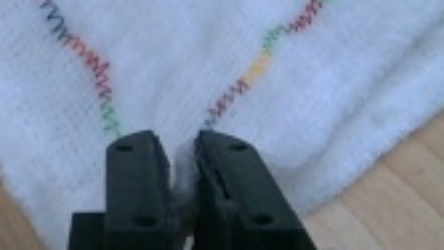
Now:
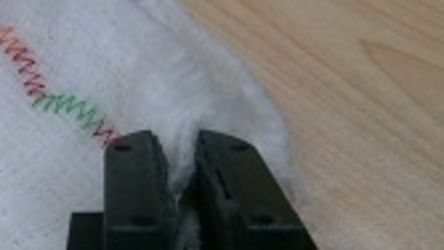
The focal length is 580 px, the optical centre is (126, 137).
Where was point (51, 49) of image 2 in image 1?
out of view
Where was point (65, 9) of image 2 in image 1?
out of view
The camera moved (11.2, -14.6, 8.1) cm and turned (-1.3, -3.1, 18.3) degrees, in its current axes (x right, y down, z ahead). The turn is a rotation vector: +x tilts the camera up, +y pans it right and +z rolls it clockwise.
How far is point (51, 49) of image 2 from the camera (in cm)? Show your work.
In image 1: out of view, so can't triangulate
Estimated depth ≈ 10.5 cm
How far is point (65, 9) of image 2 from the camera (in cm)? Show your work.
In image 1: out of view, so can't triangulate
Estimated depth ≈ 10.8 cm
